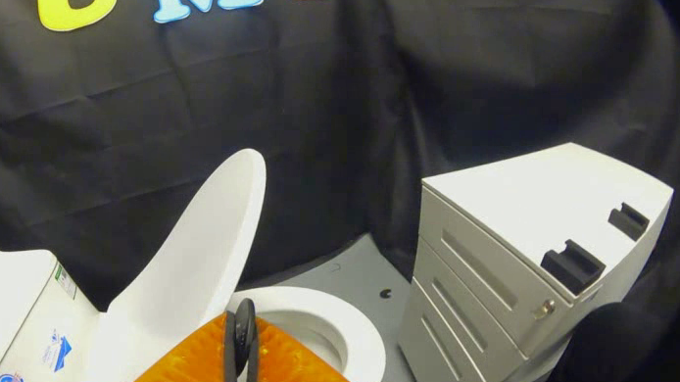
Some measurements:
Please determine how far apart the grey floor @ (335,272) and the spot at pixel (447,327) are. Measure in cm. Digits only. 82.6
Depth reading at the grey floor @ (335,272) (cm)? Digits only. 130.2
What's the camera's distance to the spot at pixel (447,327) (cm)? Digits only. 51.2
